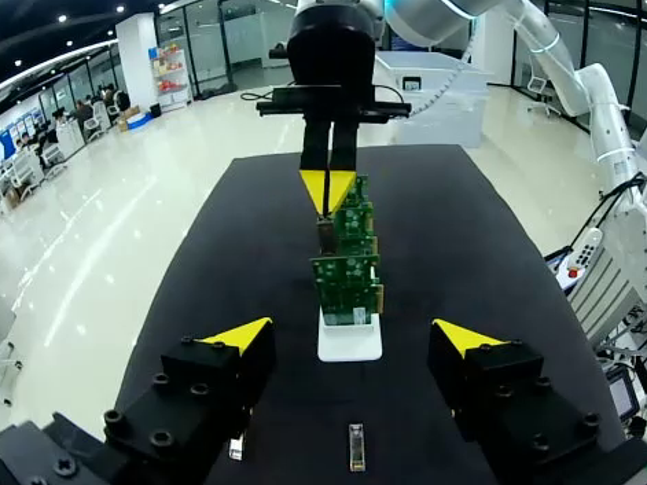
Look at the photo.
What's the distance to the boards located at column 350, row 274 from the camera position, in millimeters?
roughly 281 millimeters

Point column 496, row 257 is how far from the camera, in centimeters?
roughly 42.9 centimeters

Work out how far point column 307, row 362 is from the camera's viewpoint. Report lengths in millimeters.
roughly 347 millimeters

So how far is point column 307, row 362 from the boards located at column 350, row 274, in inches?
roughly 5.8 inches

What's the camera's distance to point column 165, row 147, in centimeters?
roughly 333.0 centimeters

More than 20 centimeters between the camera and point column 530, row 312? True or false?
true

